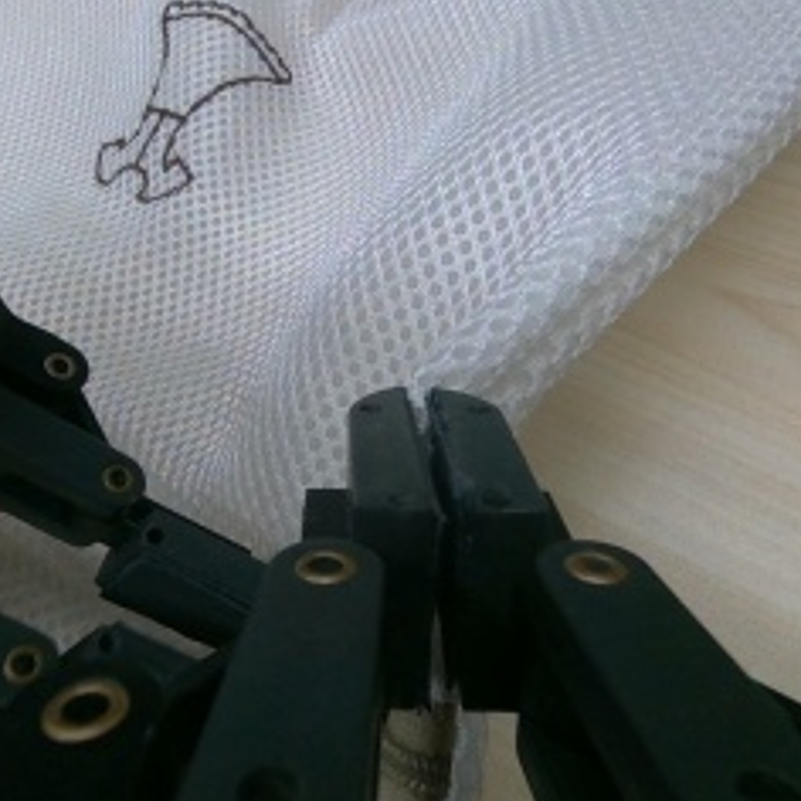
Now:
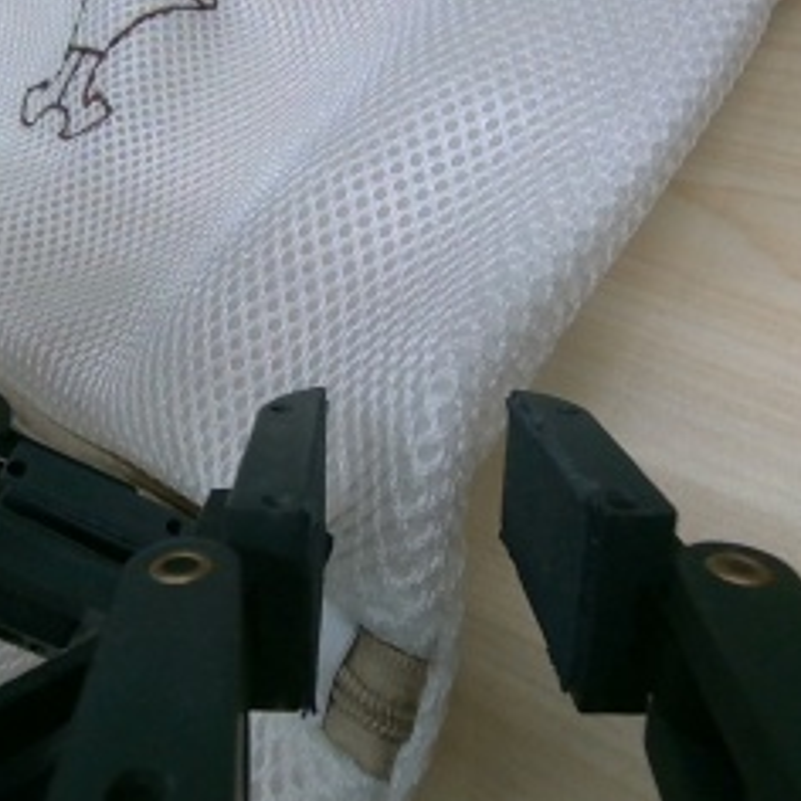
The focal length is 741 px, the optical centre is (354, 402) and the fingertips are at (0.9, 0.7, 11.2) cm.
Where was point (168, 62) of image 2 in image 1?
[247, 133]
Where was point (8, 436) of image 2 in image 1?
[142, 503]
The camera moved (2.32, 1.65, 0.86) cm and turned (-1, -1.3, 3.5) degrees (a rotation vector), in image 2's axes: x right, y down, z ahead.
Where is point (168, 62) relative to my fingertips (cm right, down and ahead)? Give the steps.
Match in image 1: (247, 133)
Lens distortion: small
Without the rotation = (247, 133) rotated by (1, 1.3, -3.5) degrees = (247, 126)
Shift in x = 247 - 168 = 79 px
Pixels from centre = 247 - 354 = -107 px
Depth = (focal length × move right - pixels from centre × move ahead) / shift = (741 × 2.32 - (-107) × 0.86) / 79 = (1719.12 - (-92.02)) / 79 = 1811.14 / 79 = 22.9 cm
Right of the camera = (x - centre x) × depth / focal length = (168 - 354) × 22.9 / 741 = -5.7 cm
Down from the camera = (y - centre y) × depth / focal length = (62 - 402) × 22.9 / 741 = -10.5 cm
Offset = (right, down, depth) - fingertips = (-5.7, -10.5, 22.9) - (0.9, 0.7, 11.2) = (-6.6, -11.2, 11.7) cm
Would closing now pinch that exact spot? no
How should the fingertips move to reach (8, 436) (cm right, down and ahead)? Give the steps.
Match in image 1: (142, 503)
Lens distortion: small
Without the rotation = (142, 503) rotated by (1, 1.3, -3.5) degrees = (167, 501)
Shift in x = 167 - 8 = 159 px
Pixels from centre = 167 - 354 = -187 px
Depth = (focal length × move right - pixels from centre × move ahead) / shift = (741 × 2.32 - (-187) × 0.86) / 159 = (1719.12 - (-160.82)) / 159 = 1879.94 / 159 = 11.8 cm
Right of the camera = (x - centre x) × depth / focal length = (8 - 354) × 11.8 / 741 = -5.5 cm
Down from the camera = (y - centre y) × depth / focal length = (436 - 402) × 11.8 / 741 = 0.5 cm
Offset = (right, down, depth) - fingertips = (-5.5, 0.5, 11.8) - (0.9, 0.7, 11.2) = (-6.4, -0.2, 0.6) cm
Would closing now pinch that exact spot? no
